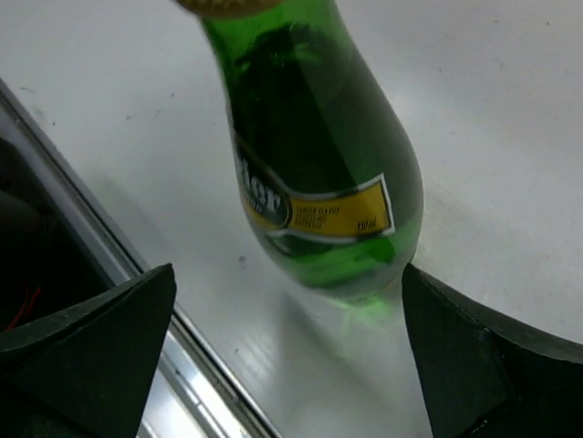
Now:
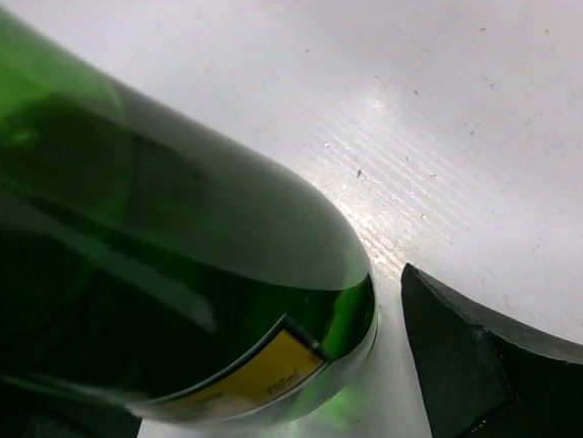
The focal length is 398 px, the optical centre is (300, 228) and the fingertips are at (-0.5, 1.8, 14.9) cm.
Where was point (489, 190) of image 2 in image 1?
[496, 143]
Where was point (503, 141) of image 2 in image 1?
[509, 107]
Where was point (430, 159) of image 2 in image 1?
[450, 120]
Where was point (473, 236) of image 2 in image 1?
[483, 177]
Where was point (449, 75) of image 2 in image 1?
[467, 56]
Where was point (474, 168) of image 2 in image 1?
[484, 127]
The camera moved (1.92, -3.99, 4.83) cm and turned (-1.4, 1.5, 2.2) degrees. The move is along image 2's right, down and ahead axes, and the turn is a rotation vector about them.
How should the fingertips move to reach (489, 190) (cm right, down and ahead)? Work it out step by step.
In image 1: (496, 143)
Lens distortion: small
Without the rotation = (496, 143) rotated by (1.4, -1.5, -2.2) degrees = (481, 127)
Shift in y = 127 - 190 = -63 px
Pixels from centre = 127 - 228 = -101 px
Depth = (focal length * move down - pixels from centre * move ahead) / shift = (398 * (-3.99) - (-101) * 4.83) / (-63) = (-1588.02 - (-487.83)) / (-63) = -1100.19 / (-63) = 17.5 cm
Right of the camera = (x - centre x) * depth / focal length = (489 - 300) * 17.5 / 398 = 8.3 cm
Down from the camera = (y - centre y) * depth / focal length = (190 - 228) * 17.5 / 398 = -1.7 cm
From the fingertips = (right, down, depth) - fingertips = (8.3, -1.7, 17.5) - (-0.5, 1.8, 14.9) = (8.8, -3.5, 2.6) cm
If I closed now, would that point be between the fingertips? no
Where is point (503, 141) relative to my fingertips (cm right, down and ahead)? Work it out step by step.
In image 1: (509, 107)
Lens distortion: small
Without the rotation = (509, 107) rotated by (1.4, -1.5, -2.2) degrees = (493, 90)
Shift in y = 90 - 141 = -51 px
Pixels from centre = 90 - 228 = -138 px
Depth = (focal length * move down - pixels from centre * move ahead) / shift = (398 * (-3.99) - (-138) * 4.83) / (-51) = (-1588.02 - (-666.54)) / (-51) = -921.48 / (-51) = 18.1 cm
Right of the camera = (x - centre x) * depth / focal length = (503 - 300) * 18.1 / 398 = 9.2 cm
Down from the camera = (y - centre y) * depth / focal length = (141 - 228) * 18.1 / 398 = -4.0 cm
From the fingertips = (right, down, depth) - fingertips = (9.2, -4.0, 18.1) - (-0.5, 1.8, 14.9) = (9.7, -5.8, 3.2) cm
If I closed now, would that point be between the fingertips? no
